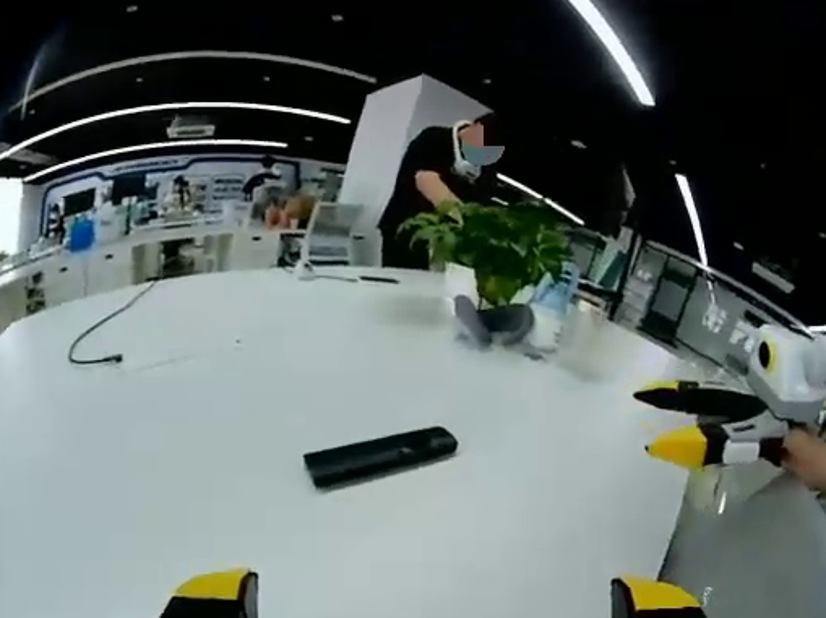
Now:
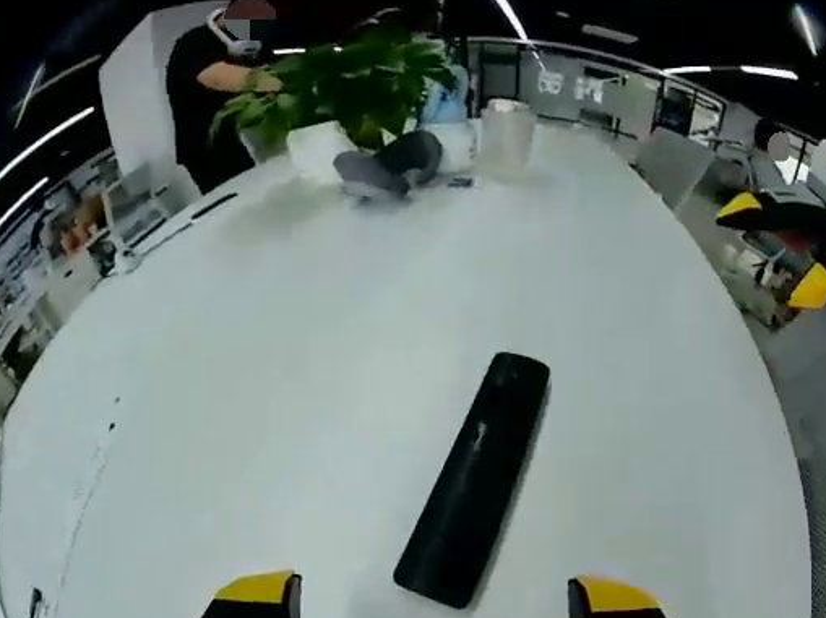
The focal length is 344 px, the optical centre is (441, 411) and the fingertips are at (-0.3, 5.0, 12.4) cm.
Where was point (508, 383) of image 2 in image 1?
[435, 446]
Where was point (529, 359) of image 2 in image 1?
[452, 436]
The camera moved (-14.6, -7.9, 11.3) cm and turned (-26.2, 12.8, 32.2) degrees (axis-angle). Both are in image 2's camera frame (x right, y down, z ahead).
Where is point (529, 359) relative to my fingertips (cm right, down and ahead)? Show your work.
Match in image 1: (452, 436)
Lens distortion: small
With the camera's turn undone = (452, 436) rotated by (26.2, -12.8, -32.2) degrees = (341, 291)
Shift in x = 341 − 529 = -188 px
Pixels from centre = 341 − 441 = -100 px
Depth = (focal length × move right − pixels from centre × move ahead) / shift = (344 × (-14.6) − (-100) × 11.3) / (-188) = (-5022.4 − (-1130)) / (-188) = -3892.4 / (-188) = 20.7 cm
Right of the camera ≈ 5.5 cm
Down from the camera ≈ -3.2 cm
Offset = (right, down, depth) − fingertips = (5.5, -3.2, 20.7) − (-0.3, 5.0, 12.4) = (5.8, -8.2, 8.3) cm
Is that point where the fingertips would close? no
